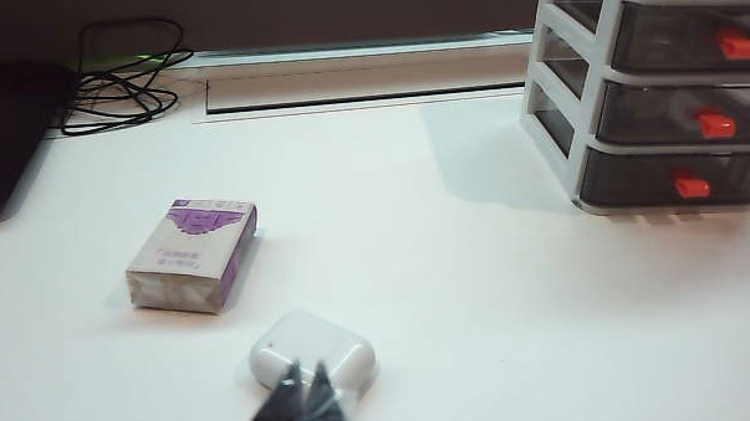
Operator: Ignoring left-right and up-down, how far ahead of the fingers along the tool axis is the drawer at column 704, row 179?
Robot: 10.9 in
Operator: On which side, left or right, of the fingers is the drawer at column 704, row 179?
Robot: right
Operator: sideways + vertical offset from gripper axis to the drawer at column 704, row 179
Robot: right 9.6 in / down 4.8 in
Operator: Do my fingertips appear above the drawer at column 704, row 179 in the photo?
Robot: no
